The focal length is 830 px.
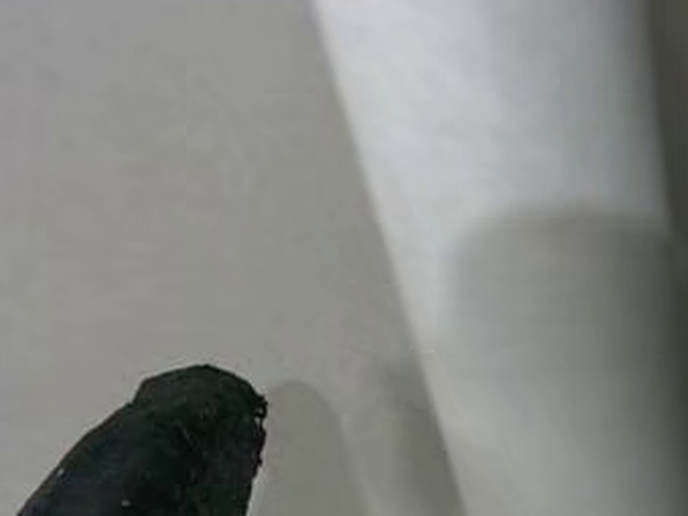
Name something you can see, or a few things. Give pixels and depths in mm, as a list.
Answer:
- white tapered post [508, 240]: 91 mm

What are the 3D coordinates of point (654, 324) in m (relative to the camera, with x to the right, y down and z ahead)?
(0.037, 0.008, 0.096)

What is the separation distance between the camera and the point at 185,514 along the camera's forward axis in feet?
0.255

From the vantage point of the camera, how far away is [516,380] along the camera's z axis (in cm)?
9.6

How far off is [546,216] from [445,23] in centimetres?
2.3

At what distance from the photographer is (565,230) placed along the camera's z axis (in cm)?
9.1

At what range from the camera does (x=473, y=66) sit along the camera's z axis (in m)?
0.086

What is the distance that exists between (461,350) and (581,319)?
0.048ft

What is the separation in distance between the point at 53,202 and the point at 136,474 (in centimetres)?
6.2

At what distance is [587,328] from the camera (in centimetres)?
9.4

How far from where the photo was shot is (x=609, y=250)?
0.303ft

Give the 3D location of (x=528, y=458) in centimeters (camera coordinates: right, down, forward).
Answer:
(2.3, 2.5, 10.0)

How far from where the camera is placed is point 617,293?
3.67 inches

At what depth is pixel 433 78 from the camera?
0.287 feet

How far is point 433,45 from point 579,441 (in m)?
0.049
